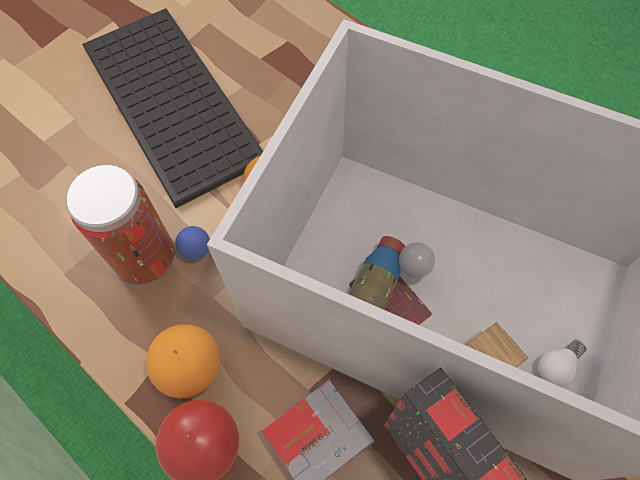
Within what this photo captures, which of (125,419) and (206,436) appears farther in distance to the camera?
(125,419)

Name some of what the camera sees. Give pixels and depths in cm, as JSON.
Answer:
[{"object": "box", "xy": [318, 435], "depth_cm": 57.7}, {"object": "jar", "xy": [120, 223], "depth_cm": 55.6}]

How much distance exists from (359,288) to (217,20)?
475mm

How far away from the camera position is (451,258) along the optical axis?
68.5cm

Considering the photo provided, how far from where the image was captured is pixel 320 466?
1.853 feet

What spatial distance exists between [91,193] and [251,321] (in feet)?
0.67

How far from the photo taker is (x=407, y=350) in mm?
460

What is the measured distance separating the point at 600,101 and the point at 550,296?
1.50 m

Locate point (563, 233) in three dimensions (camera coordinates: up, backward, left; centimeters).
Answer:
(0.8, -67.7, -28.2)

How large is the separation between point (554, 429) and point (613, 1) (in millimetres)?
2110

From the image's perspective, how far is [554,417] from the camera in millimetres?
440

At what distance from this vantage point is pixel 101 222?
0.55m

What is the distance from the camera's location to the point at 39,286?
2.225 ft

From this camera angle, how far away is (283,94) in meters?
0.79

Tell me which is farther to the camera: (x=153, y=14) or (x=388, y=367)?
(x=153, y=14)

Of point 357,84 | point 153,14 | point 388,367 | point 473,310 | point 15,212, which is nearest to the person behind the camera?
point 388,367

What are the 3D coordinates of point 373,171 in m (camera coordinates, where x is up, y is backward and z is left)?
(0.086, -0.736, -0.067)

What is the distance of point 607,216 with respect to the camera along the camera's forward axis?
616mm
